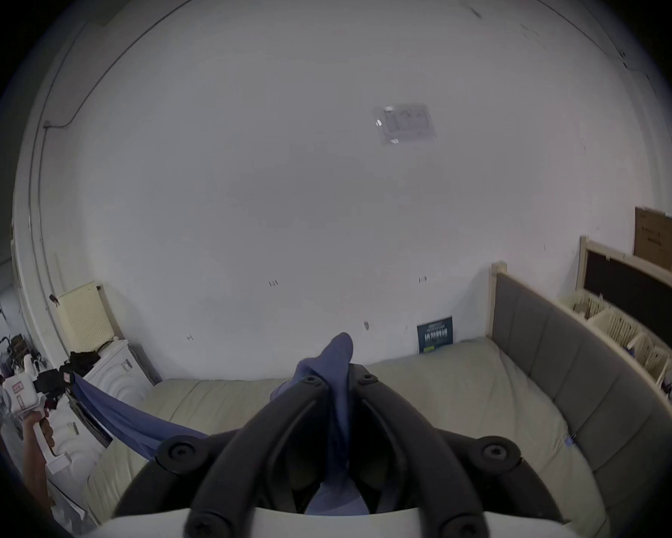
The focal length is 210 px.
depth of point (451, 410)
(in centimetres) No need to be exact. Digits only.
53
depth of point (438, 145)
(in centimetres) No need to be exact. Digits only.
70
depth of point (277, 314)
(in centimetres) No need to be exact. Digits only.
92
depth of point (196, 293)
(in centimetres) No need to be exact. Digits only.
92
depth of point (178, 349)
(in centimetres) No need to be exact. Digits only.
103
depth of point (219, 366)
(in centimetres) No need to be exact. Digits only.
102
